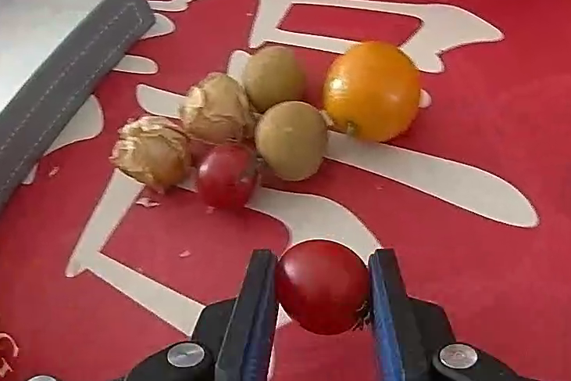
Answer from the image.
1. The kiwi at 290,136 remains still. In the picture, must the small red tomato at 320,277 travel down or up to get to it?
up
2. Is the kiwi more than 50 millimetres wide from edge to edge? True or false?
False.
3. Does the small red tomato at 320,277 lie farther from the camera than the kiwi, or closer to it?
closer
